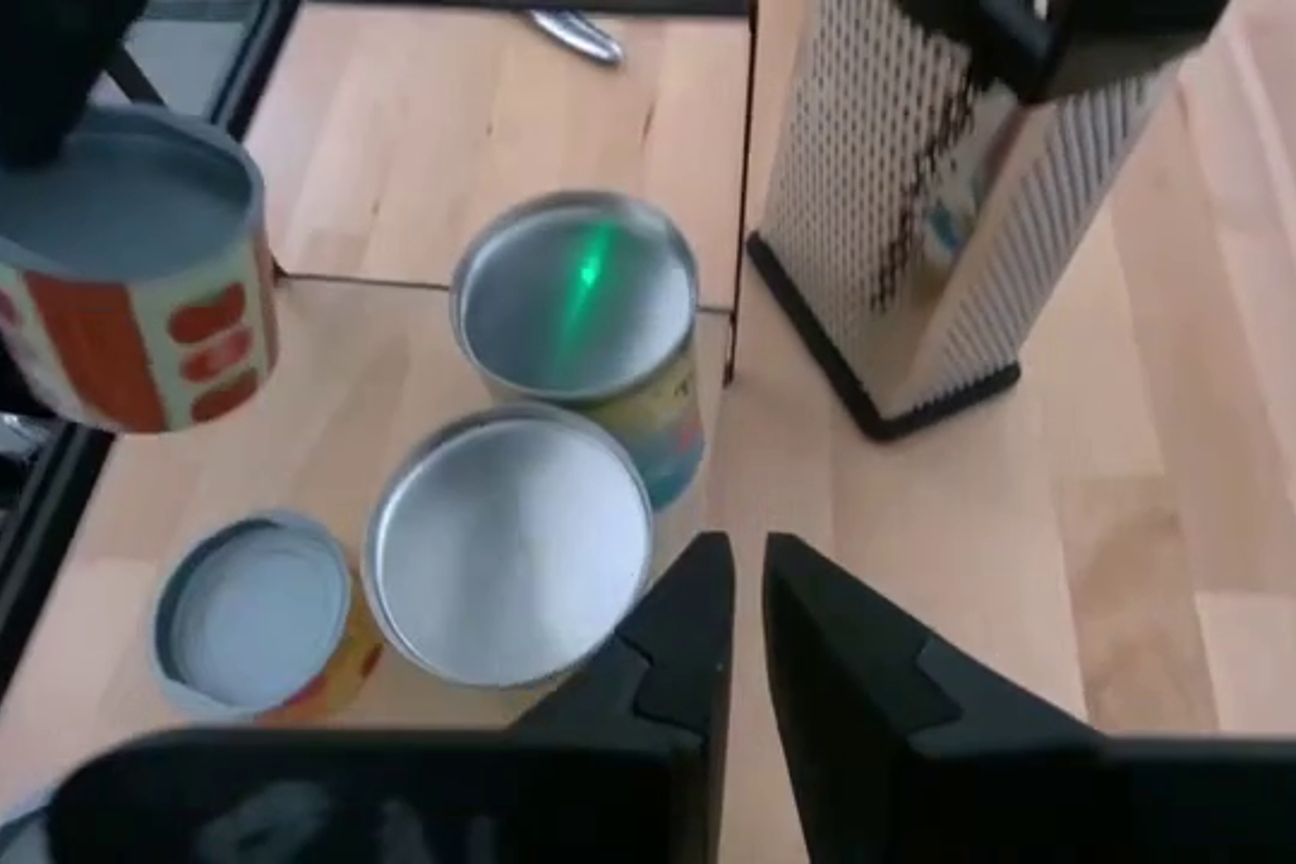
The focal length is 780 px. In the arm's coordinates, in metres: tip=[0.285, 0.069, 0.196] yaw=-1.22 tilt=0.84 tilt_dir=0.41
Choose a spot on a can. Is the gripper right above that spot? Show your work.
Can: pixel (109, 265)
Spot straight below the gripper: (734, 736)
Gap right in the picture ≈ -0.134 m
Gap up in the picture ≈ 0.075 m
Picture right, in the arm's axes = (cos(yaw), sin(yaw)) = (cos(-1.22), sin(-1.22)) = (0.344, -0.939)
Picture up, in the arm's axes = (-sin(yaw), cos(yaw)) = (0.939, 0.344)
Move = gap right × picture right + gap up × picture up = -0.134 × (0.344, -0.939) + 0.075 × (0.939, 0.344) = (0.024, 0.152) m
New position = tip + move = (0.285, 0.069) + (0.024, 0.152) = (0.309, 0.221) m
Distance to move = √(0.024² + 0.152²) = 0.154 m
Lined up (within 0.02 m)? 0.154 ≥ 0.02, so no
